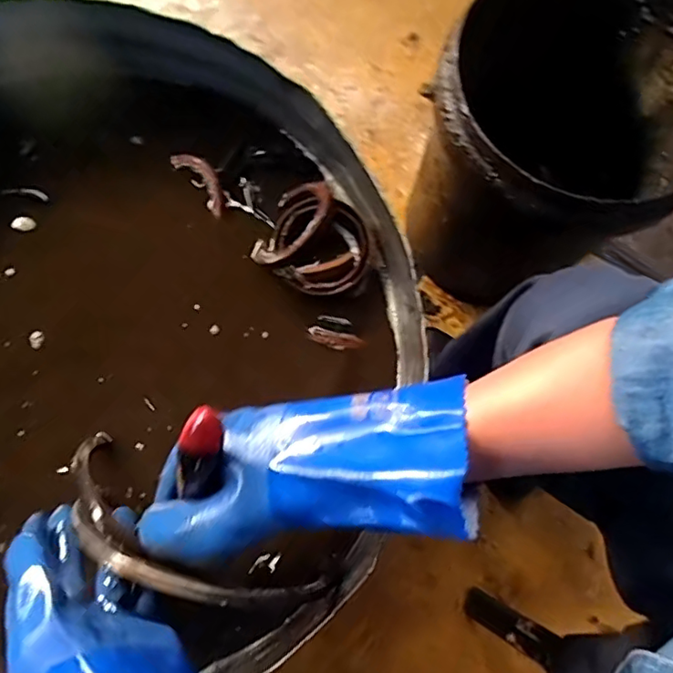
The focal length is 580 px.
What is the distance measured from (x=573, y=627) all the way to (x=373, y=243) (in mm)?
568

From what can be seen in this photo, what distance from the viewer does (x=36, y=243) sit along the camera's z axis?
1.680 ft

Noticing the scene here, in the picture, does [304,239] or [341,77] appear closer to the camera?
[304,239]

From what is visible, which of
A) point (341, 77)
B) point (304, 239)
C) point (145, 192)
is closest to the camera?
point (304, 239)

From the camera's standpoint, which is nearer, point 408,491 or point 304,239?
point 408,491

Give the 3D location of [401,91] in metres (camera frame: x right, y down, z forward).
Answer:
(0.097, -0.365, 0.861)

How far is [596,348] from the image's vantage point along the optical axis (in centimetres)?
31.6

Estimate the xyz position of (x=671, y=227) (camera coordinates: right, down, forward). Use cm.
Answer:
(47.3, -15.4, 81.5)

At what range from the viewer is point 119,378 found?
485 mm

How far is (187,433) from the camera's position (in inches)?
12.50

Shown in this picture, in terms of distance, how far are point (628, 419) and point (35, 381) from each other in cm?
44.3

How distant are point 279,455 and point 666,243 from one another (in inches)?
28.50

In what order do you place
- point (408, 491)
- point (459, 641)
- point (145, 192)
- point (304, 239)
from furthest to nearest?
1. point (459, 641)
2. point (145, 192)
3. point (304, 239)
4. point (408, 491)

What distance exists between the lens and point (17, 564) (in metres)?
0.33

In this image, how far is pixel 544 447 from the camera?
31.5 centimetres

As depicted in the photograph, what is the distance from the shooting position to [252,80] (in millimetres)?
501

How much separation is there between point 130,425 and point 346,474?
0.781ft

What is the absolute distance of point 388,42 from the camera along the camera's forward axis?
2.949 ft

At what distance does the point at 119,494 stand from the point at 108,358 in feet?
0.37

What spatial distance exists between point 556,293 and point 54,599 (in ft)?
1.19

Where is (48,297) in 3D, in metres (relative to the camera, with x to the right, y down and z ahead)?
(-0.249, -0.034, 0.500)

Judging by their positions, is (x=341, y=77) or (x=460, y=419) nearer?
(x=460, y=419)

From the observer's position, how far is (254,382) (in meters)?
0.49
